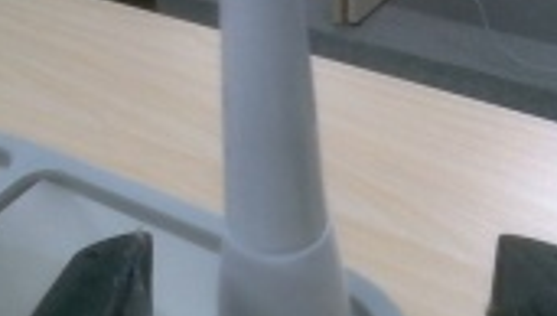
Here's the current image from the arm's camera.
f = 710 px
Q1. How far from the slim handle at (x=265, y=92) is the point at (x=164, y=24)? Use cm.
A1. 41.3 cm.

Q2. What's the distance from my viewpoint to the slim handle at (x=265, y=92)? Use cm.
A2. 9.2 cm.

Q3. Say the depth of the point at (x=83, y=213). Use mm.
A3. 190 mm.

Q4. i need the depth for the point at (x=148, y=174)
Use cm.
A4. 36.5 cm.

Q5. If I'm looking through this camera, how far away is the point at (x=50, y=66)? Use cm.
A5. 45.5 cm.

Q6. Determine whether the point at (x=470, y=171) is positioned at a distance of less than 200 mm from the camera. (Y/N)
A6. N.

